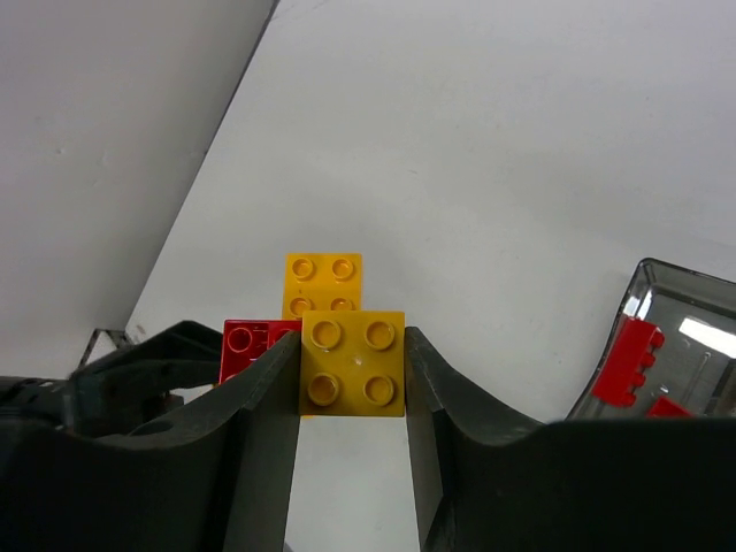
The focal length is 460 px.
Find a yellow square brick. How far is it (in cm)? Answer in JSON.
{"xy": [351, 347], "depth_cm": 13.8}
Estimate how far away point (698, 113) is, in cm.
35.2
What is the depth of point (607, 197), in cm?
37.8
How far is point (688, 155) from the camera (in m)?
0.350
